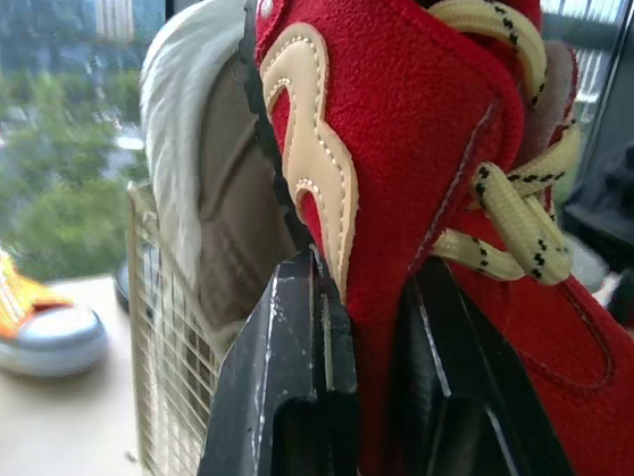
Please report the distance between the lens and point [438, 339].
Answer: about 0.061 meters
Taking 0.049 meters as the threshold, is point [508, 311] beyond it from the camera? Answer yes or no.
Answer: yes
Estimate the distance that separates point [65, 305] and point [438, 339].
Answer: about 0.439 meters
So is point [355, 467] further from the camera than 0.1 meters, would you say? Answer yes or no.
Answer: no
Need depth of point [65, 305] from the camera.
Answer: about 0.418 meters
